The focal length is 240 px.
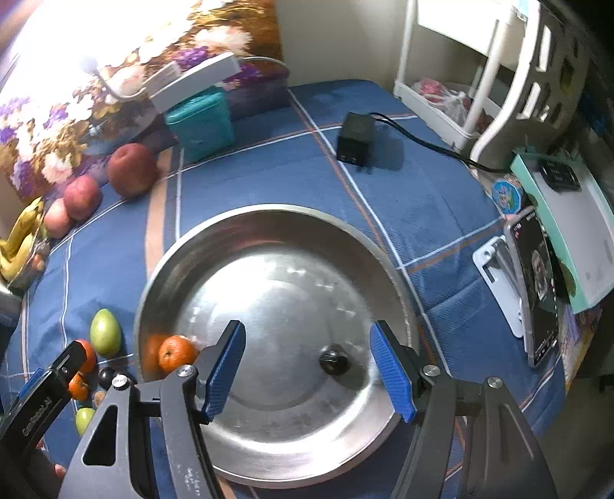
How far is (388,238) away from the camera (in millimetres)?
219

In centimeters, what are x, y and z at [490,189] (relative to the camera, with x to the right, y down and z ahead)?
(26.6, -10.8, 24.8)

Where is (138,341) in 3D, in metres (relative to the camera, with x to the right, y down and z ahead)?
(-0.145, 0.067, 0.159)

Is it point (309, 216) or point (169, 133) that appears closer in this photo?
point (309, 216)

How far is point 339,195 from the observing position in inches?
9.55

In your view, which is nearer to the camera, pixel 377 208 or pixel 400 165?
pixel 377 208

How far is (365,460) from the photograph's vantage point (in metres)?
0.141

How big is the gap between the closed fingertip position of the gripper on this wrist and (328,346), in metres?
0.066

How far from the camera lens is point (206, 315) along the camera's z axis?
199 millimetres

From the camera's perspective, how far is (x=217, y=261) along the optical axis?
21.2cm

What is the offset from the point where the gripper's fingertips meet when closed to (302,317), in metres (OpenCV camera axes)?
(-0.004, 0.009, 0.067)

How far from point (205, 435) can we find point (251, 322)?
112 millimetres

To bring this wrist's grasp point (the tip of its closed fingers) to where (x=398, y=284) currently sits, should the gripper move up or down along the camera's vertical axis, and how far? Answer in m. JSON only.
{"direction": "up", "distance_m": 0.021}

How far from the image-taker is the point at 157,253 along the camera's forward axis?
0.720 feet

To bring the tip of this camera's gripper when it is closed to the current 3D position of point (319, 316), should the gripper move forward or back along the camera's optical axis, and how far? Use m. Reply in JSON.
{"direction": "forward", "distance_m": 0.066}

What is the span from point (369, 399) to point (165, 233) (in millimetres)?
259

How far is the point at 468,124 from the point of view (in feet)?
0.891

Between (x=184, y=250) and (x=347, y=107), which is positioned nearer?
(x=184, y=250)

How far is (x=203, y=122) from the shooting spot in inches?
9.22

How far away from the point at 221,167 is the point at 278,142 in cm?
8.1

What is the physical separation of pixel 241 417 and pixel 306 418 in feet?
0.179

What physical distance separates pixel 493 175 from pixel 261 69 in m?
0.387

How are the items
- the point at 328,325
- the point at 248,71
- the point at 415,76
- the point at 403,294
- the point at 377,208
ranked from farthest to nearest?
the point at 415,76 → the point at 248,71 → the point at 377,208 → the point at 328,325 → the point at 403,294

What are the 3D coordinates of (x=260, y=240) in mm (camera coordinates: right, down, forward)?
(-42, -21, 215)

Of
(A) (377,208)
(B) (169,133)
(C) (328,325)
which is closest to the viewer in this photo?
(C) (328,325)

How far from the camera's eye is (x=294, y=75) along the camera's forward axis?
341 mm

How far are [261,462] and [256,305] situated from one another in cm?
13.7
